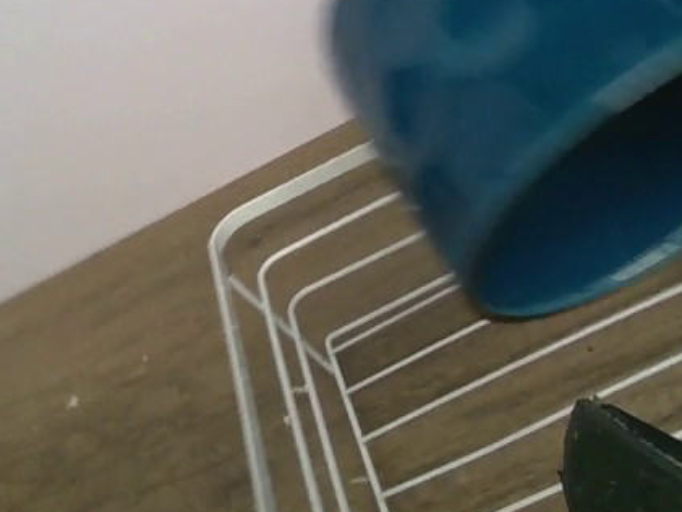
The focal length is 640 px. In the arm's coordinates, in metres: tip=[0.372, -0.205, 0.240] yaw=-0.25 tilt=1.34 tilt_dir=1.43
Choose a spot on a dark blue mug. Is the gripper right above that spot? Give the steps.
Dark blue mug: at (554, 54)
Where the gripper would land: below the picture
Gap right in the picture ≈ 0.062 m
Gap up in the picture ≈ 0.050 m
Picture right, in the arm's axes = (cos(yaw), sin(yaw)) = (cos(-0.25), sin(-0.25)) = (0.969, -0.247)
Picture up, in the arm's axes = (-sin(yaw), cos(yaw)) = (0.247, 0.969)
Move = gap right × picture right + gap up × picture up = 0.062 × (0.969, -0.247) + 0.050 × (0.247, 0.969) = (0.072, 0.033) m
Goal = tip + move = (0.372, -0.205) + (0.072, 0.033) = (0.444, -0.172) m
Length of the move = √(0.072² + 0.033²) = 0.079 m
Lined up (within 0.02 m)? 0.079 ≥ 0.02, so no
